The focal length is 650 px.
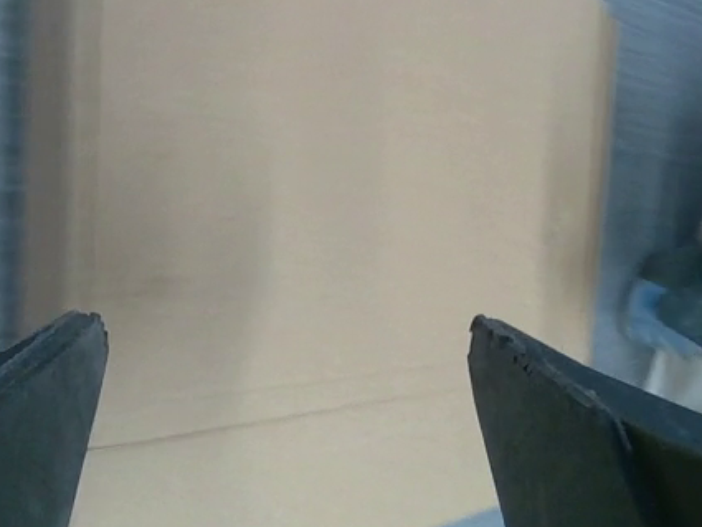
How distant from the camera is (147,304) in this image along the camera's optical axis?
189 millimetres

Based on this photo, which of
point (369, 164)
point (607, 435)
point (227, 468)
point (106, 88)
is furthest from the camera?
point (369, 164)

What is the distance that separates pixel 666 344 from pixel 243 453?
36.2cm

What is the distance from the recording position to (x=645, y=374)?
0.511m

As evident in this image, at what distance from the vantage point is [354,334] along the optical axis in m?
0.240

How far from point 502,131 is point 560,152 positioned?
4.4 cm

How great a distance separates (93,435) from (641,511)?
151 millimetres

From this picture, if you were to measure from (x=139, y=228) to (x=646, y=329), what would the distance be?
0.398 metres

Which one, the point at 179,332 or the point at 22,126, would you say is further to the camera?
the point at 22,126

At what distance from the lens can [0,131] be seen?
213 millimetres

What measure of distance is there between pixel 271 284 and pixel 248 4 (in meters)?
0.090

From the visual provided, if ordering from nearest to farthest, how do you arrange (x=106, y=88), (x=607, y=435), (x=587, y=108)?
(x=607, y=435) < (x=106, y=88) < (x=587, y=108)

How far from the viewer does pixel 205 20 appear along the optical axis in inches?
7.59

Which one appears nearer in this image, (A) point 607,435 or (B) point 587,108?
(A) point 607,435

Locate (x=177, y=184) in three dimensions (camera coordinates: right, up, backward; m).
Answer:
(-0.052, 0.024, -0.191)

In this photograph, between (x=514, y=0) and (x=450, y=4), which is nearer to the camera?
(x=450, y=4)

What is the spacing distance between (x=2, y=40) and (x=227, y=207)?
0.100 metres

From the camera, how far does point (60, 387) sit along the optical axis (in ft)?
0.381

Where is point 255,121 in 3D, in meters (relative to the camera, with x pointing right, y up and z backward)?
(-0.031, 0.046, -0.206)

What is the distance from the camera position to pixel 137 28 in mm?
180

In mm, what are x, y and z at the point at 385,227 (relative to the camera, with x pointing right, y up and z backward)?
(13, 14, -245)

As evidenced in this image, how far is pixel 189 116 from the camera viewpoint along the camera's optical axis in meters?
0.192

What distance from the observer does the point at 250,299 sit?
0.211 metres
